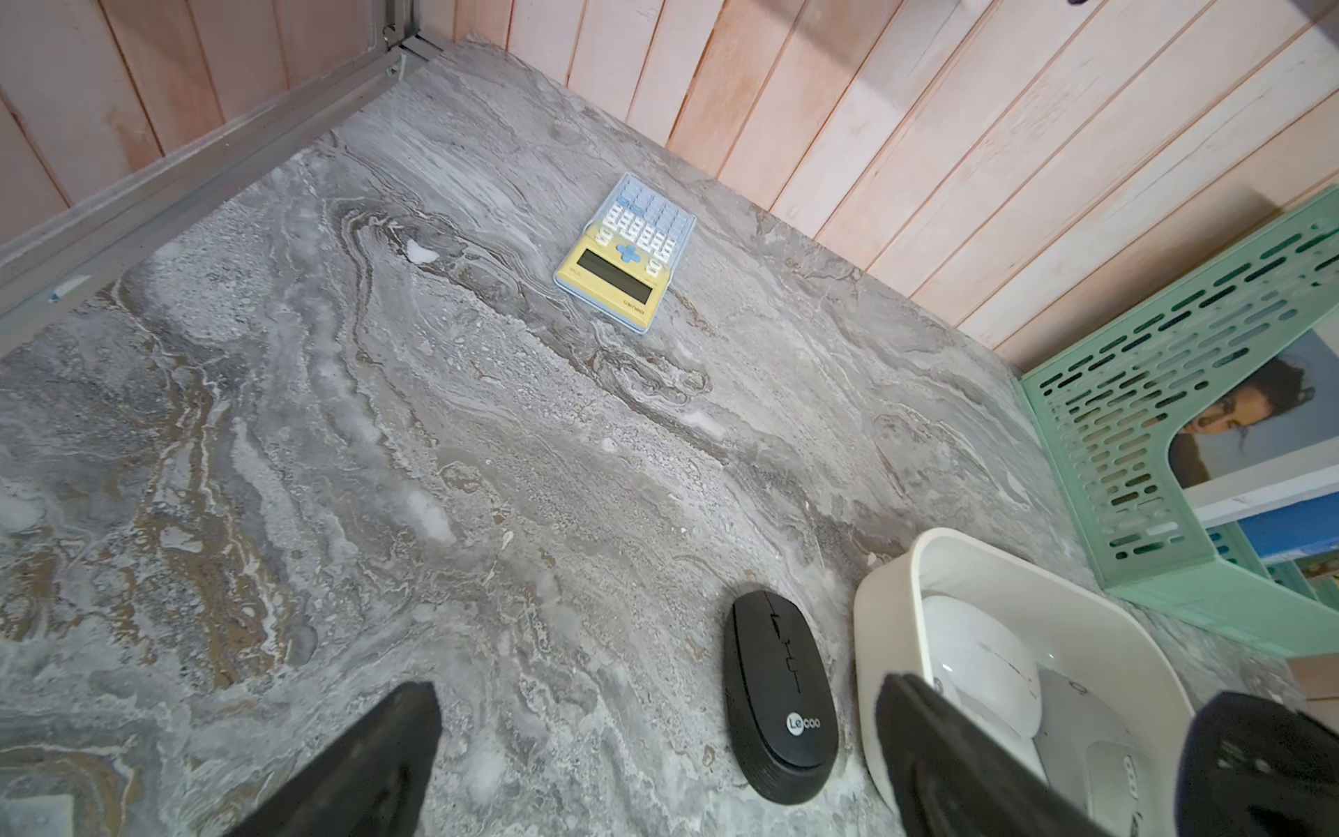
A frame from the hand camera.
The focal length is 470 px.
Prompt: Which object, the black mouse or the box, has more distance to the camera?
Response: The box

Prompt: What width must the gripper clear to close on the black mouse?
Response: 5.8 centimeters

